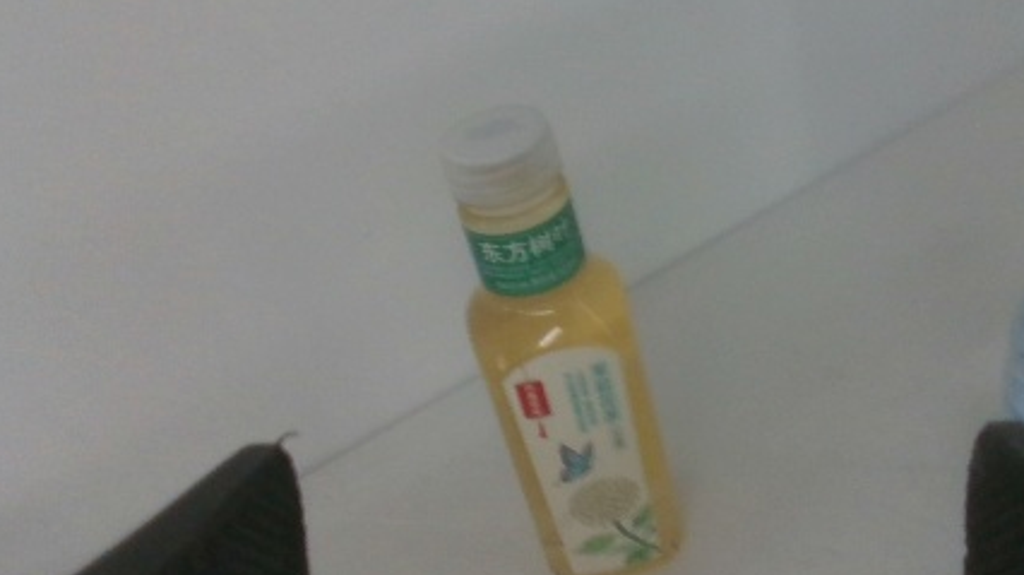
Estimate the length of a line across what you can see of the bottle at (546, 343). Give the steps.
Real span ~ 5.6 cm
Edge pixels: (478, 361), (630, 323)
Span in the image = sqrt((630 - 478)**2 + (361 - 323)**2) = 157 px
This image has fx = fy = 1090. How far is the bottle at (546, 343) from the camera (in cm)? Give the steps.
Distance from the camera = focal length * real span / span in the image = 1090 * 5.6 / 157 = 38.9 cm
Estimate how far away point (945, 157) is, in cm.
65.6
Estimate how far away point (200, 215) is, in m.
0.478
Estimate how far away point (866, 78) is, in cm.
66.8
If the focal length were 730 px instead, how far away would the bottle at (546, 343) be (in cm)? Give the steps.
Distance from the camera = focal length * real span / span in the image = 730 * 5.6 / 157 = 26.0 cm
